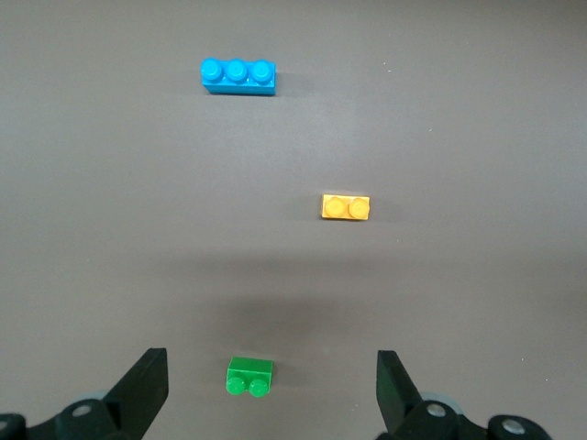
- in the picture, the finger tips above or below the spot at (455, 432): above
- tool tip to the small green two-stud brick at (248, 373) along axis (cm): 32.1
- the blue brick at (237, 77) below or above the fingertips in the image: above
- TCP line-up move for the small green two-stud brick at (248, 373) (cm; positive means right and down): -5.8, 17.8
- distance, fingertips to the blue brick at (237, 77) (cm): 38.4
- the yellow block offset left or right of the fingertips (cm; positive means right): 6.4
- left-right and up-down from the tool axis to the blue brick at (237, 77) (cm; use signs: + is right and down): -6.6, -22.2
